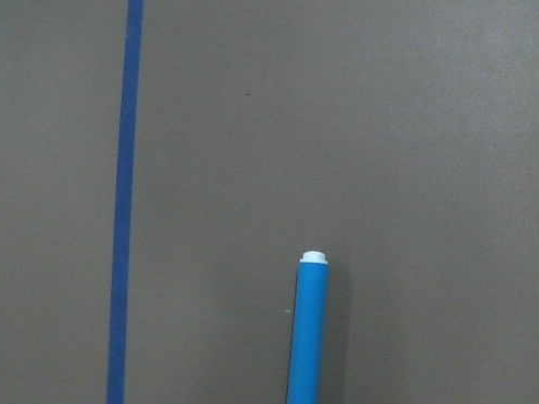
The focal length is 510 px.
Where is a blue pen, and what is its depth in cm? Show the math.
Pixel: (311, 289)
Edges: (291, 361), (319, 363)
Size in the image = √((319 − 291)² + (363 − 361)²) = 28 px
Real size ≈ 1.5 cm
Depth = focal length × real size / size in the image = 510 × 1.5 / 28 = 27.3 cm
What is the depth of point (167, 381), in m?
0.28
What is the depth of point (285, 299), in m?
0.28
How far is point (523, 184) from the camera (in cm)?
27.5
